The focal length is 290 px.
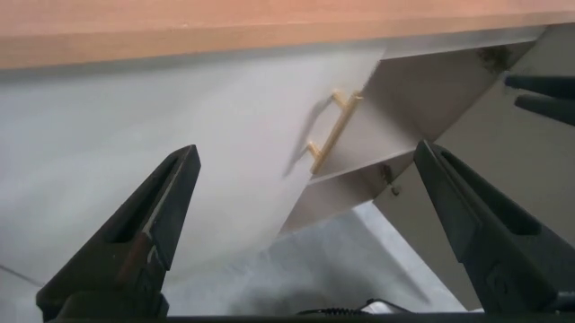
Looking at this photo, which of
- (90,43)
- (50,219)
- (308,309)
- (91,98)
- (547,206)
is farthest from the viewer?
(308,309)

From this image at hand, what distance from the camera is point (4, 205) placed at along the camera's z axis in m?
0.178

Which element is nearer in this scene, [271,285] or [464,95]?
[464,95]

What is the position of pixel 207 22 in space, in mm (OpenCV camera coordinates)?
(-33, -59, 120)

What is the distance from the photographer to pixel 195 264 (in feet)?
1.844

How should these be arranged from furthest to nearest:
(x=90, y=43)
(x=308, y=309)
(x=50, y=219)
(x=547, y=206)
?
(x=308, y=309) → (x=547, y=206) → (x=50, y=219) → (x=90, y=43)

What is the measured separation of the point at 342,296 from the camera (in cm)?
87.6

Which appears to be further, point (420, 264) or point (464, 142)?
point (420, 264)

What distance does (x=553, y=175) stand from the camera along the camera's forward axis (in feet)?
1.754

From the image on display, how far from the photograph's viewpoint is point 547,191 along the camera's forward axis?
553 millimetres

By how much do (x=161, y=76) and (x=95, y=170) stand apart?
8.6 cm

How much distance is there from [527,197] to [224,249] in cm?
61.7

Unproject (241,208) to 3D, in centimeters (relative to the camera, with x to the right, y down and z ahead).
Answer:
(-6.4, 6.2, 41.2)

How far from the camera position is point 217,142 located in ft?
0.781

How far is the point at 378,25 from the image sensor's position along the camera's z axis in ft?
0.564

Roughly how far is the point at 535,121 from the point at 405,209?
40.1 centimetres

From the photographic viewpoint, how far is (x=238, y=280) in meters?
0.826

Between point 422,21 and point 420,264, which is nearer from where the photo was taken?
point 422,21

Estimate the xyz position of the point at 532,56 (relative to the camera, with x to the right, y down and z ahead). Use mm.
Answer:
(420, -184, 494)

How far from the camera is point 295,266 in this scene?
2.911 ft

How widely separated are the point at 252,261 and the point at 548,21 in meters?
0.805

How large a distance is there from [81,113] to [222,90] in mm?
79

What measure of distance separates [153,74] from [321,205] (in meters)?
0.766
